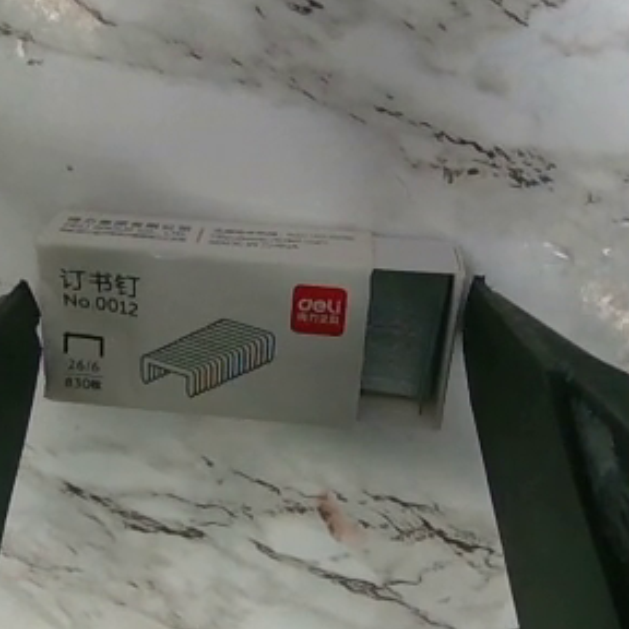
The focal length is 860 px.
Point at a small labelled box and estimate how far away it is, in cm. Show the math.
Pixel: (173, 315)
Edges: (42, 307), (452, 334)
Span in pixels = sqrt((452 - 42)^2 + (334 - 307)^2) = 411 px
True span ≈ 6.8 cm
Distance = focal length * true span / span in pixels = 860 * 6.8 / 411 = 14.2 cm
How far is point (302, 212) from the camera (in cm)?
14.8
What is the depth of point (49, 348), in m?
0.15
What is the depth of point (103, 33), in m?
0.14
